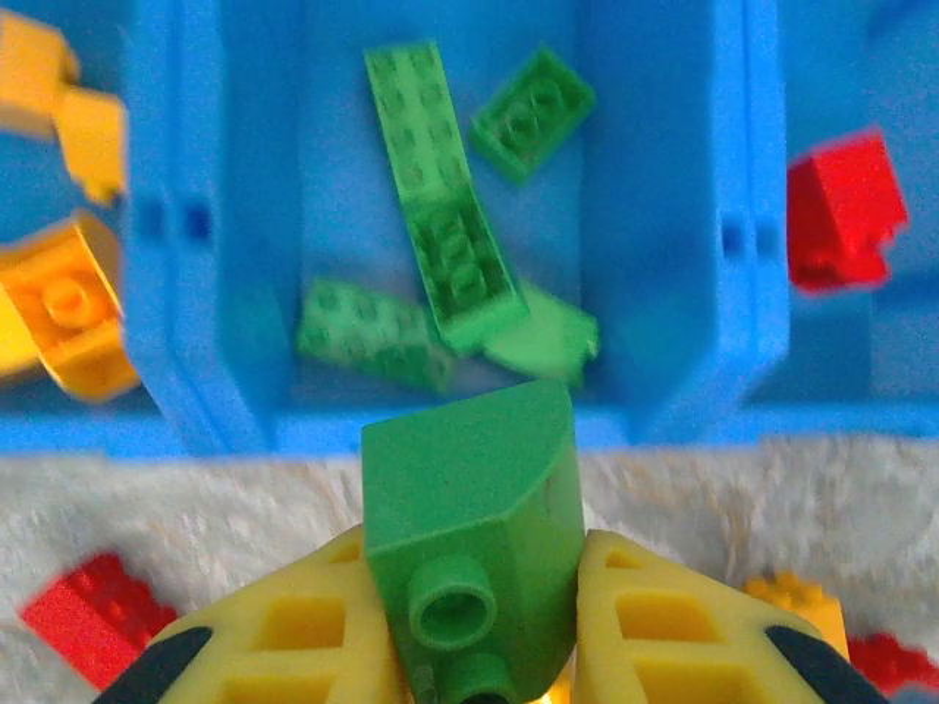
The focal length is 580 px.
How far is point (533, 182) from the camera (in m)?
0.27
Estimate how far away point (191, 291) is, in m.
0.14
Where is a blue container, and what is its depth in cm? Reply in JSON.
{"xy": [650, 226], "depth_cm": 19.9}
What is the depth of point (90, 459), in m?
0.24
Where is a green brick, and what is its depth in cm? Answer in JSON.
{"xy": [471, 483], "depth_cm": 6.7}
